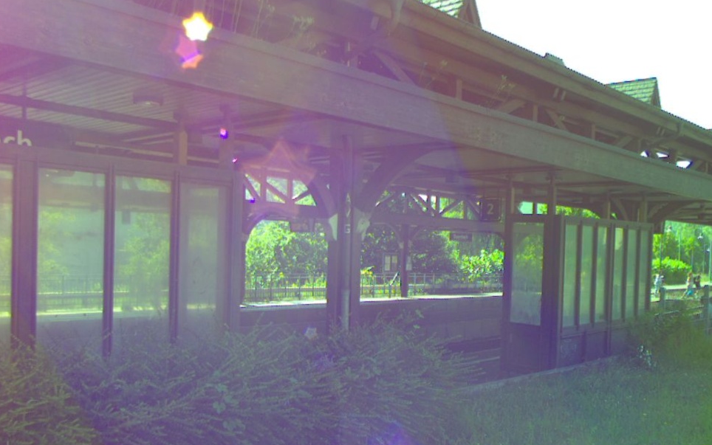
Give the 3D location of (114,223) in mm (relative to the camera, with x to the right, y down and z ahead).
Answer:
(-1765, 2, 5195)

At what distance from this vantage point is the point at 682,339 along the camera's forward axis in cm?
1284

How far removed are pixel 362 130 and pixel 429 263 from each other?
110 feet

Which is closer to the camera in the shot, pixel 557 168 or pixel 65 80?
pixel 65 80

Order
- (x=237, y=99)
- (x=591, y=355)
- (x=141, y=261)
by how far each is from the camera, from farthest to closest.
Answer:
(x=591, y=355) → (x=237, y=99) → (x=141, y=261)

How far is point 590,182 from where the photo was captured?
12869mm

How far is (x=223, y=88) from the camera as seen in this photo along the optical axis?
5.41 metres

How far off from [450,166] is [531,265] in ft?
6.15

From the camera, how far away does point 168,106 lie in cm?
644

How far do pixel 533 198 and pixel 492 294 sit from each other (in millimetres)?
19383

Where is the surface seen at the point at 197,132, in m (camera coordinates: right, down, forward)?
(-1.66, -0.90, 7.59)

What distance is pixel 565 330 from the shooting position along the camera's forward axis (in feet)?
36.0

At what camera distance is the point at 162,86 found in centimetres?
569

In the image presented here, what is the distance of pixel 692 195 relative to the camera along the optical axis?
16257 millimetres

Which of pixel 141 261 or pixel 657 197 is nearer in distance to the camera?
pixel 141 261

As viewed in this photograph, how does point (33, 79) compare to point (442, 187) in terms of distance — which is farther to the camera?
point (442, 187)

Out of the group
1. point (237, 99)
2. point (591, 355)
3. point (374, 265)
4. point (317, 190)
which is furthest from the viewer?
point (374, 265)

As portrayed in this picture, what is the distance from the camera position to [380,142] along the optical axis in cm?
877

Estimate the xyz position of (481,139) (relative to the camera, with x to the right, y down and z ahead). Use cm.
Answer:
(133, -85, 816)

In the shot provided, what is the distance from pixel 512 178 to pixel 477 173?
1.13 m

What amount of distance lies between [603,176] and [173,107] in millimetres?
7957

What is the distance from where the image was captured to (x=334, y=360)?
5251 mm

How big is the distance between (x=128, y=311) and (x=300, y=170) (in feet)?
12.8
